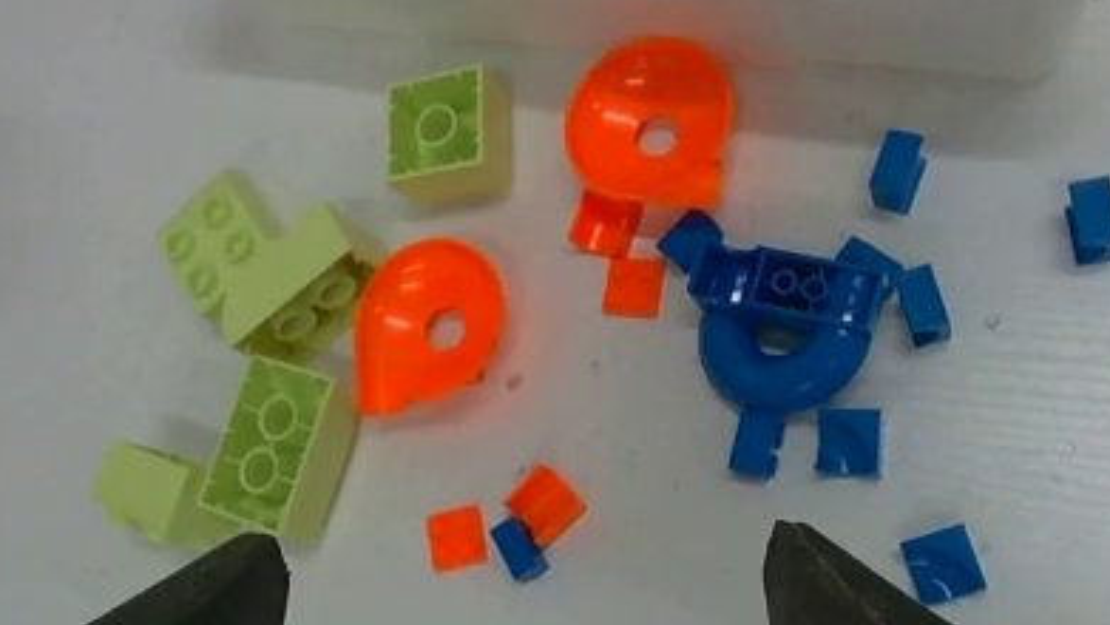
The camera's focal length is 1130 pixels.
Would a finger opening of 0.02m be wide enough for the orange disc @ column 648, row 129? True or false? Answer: False
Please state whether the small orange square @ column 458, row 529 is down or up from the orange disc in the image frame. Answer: Down
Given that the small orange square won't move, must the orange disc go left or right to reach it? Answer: Left
